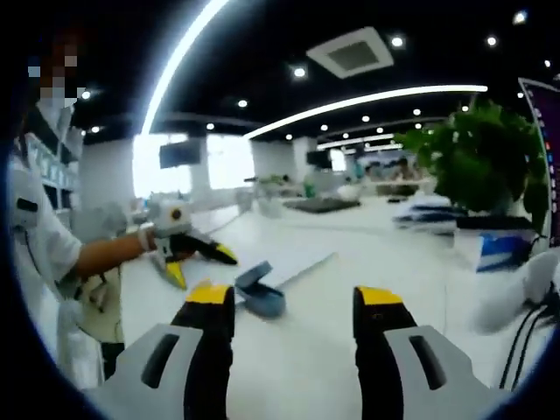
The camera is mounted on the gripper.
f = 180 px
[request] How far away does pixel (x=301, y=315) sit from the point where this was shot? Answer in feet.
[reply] around 0.5ft
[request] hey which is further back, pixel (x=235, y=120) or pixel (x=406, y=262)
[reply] pixel (x=235, y=120)
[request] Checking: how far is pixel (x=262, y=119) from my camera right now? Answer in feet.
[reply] around 15.2ft
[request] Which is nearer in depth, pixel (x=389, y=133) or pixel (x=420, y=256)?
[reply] pixel (x=420, y=256)
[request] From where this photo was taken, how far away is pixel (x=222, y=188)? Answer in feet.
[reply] around 15.2ft
